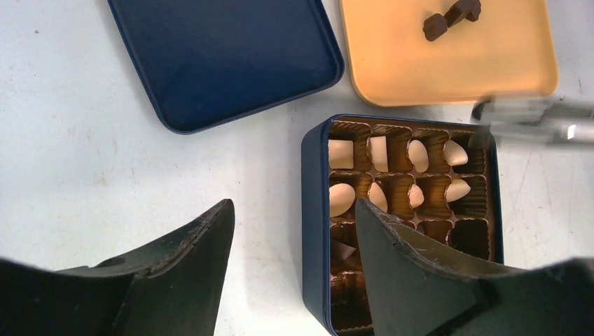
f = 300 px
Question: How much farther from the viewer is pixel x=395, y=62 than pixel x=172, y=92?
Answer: That's about 7.3 centimetres.

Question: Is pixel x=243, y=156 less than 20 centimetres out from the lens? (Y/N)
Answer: N.

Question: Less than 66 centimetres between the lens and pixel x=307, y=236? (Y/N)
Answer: Y.

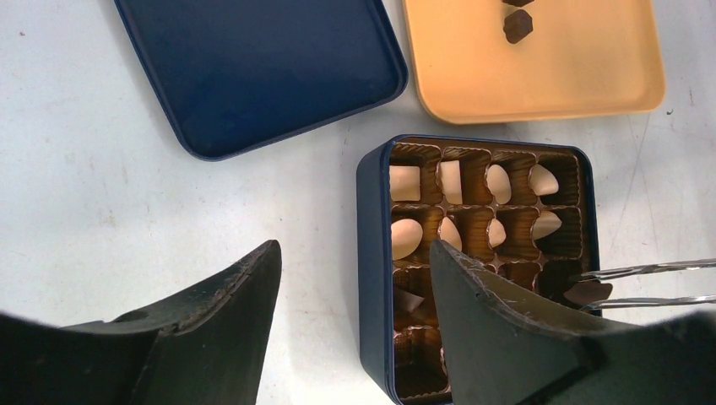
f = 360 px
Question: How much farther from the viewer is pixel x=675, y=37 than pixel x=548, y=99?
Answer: That's about 7.3 centimetres.

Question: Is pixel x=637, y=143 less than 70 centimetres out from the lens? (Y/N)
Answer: Y.

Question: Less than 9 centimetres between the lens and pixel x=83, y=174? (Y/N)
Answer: N.

